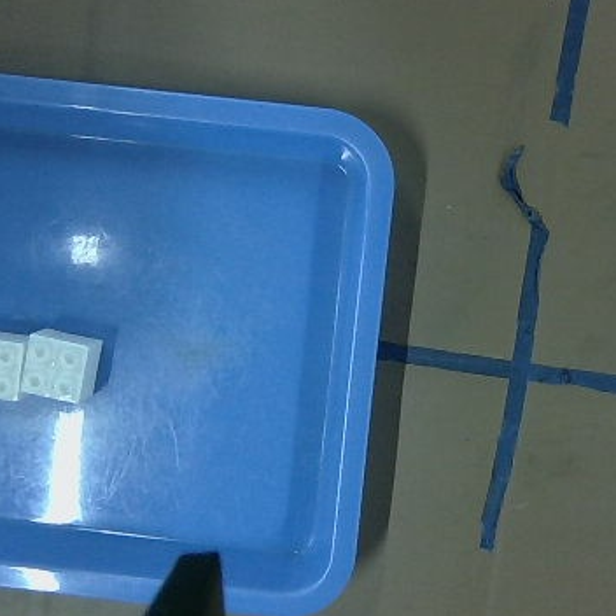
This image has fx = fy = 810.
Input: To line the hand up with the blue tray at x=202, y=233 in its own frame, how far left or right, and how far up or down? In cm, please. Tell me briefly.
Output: Move 12.4 centimeters to the left and 4.7 centimeters up.
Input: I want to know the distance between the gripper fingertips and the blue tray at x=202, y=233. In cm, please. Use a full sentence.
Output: The separation between the fingertips and the blue tray at x=202, y=233 measures 32.0 centimeters.
